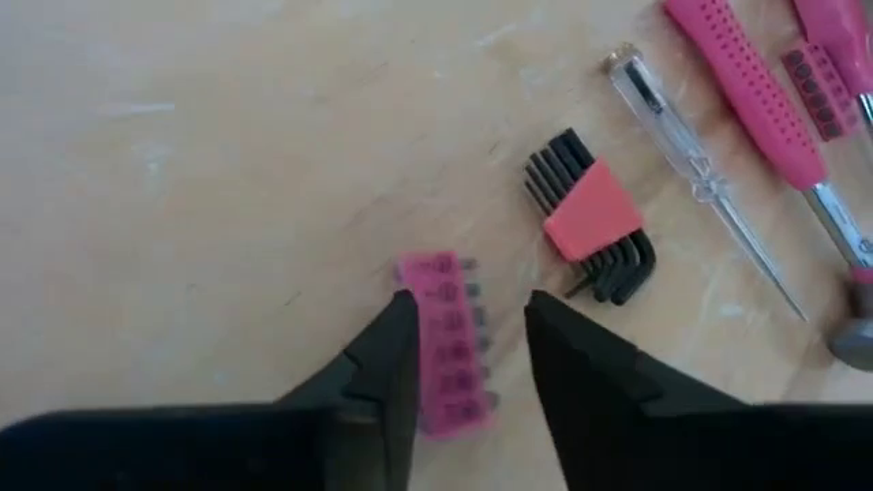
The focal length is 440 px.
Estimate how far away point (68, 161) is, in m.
0.11
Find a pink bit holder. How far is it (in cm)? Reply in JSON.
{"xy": [444, 343], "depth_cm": 11.8}
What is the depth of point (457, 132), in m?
0.15
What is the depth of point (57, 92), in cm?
10.9
